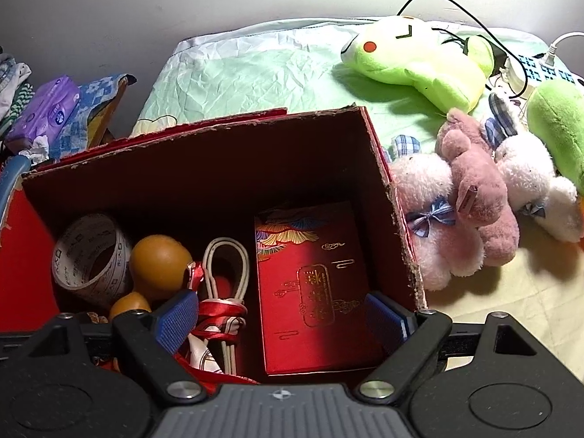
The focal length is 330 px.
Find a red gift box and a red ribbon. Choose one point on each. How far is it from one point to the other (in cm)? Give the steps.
Red gift box: pixel (310, 284), depth ≈ 23.2 cm
Red ribbon: pixel (219, 312), depth ≈ 22.8 cm
Gap in the image plane ≈ 6.8 cm
Depth gap = 23.2 − 22.8 = 0.4 cm
Distance = √(gap in the image plane² + depth gap²) = √(6.8² + 0.4²) = 6.8 cm
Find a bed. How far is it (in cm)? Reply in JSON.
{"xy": [527, 317], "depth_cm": 22.8}
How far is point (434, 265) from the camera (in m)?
0.24
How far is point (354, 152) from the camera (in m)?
0.23
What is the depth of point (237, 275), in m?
0.27
